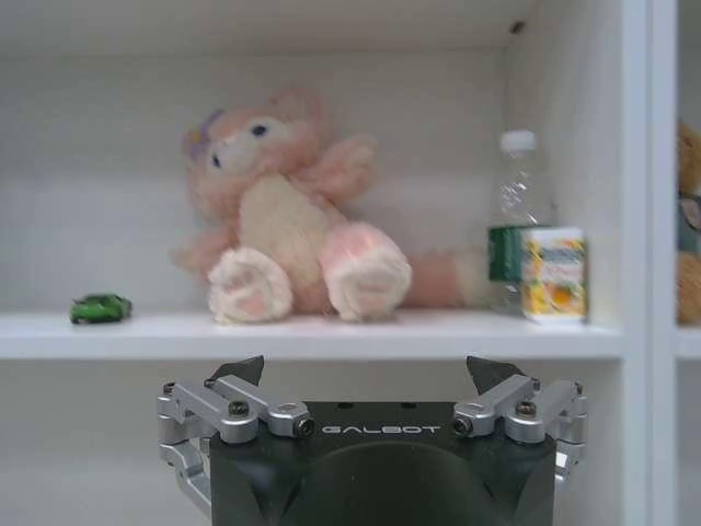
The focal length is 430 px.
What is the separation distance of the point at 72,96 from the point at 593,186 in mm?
603

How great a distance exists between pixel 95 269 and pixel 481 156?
0.512 metres

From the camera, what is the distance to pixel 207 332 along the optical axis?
0.328 m

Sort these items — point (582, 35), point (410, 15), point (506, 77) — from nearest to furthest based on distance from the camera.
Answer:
point (582, 35) → point (410, 15) → point (506, 77)

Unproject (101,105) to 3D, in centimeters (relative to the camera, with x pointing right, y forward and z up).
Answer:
(-31.1, 54.5, 20.6)

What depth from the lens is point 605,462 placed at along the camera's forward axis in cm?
33.4

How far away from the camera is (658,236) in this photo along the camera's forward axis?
309mm

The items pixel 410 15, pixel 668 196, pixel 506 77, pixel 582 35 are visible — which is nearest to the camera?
pixel 668 196

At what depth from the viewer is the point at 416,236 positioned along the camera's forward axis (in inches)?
21.52

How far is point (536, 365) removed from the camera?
0.462 meters

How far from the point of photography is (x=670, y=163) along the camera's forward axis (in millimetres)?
309

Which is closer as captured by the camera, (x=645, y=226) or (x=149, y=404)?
(x=645, y=226)

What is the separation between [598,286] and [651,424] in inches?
4.16

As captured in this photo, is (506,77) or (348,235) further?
(506,77)

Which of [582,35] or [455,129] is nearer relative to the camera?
[582,35]

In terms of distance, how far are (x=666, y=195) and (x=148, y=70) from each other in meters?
0.571

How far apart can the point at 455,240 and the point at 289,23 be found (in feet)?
1.047

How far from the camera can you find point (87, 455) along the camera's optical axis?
1.820 feet

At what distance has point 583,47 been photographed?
1.183 feet

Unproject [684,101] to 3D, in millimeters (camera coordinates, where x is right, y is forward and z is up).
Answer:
(428, 542, 211)

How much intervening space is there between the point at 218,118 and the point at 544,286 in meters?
0.371

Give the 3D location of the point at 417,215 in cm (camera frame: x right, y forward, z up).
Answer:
(9.1, 54.7, 6.6)

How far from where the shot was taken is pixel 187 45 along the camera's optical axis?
0.520 m
